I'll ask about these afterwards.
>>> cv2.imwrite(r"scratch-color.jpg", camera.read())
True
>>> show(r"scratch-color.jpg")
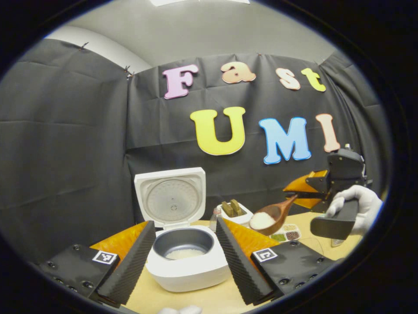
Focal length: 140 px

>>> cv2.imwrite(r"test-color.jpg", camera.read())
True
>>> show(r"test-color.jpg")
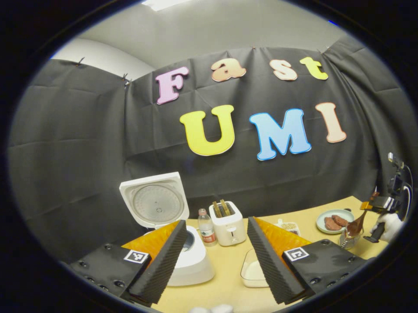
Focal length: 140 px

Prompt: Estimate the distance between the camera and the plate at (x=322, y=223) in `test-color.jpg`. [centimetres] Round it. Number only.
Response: 43

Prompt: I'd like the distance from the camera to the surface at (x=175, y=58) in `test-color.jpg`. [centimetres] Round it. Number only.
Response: 207

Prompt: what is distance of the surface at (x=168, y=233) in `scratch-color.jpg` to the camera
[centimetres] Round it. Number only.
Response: 44

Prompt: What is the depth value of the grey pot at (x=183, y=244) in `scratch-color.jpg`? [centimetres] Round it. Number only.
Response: 47

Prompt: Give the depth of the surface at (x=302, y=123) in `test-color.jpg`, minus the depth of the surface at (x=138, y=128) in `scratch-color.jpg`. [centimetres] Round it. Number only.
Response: -22

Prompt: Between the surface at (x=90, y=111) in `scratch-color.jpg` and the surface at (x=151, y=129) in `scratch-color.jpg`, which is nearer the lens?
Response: surface at (x=90, y=111) in `scratch-color.jpg`

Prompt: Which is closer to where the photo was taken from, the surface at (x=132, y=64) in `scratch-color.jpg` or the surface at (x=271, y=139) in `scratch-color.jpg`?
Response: surface at (x=271, y=139) in `scratch-color.jpg`

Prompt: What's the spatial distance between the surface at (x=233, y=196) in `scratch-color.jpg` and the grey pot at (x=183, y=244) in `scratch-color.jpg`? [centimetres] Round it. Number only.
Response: 48

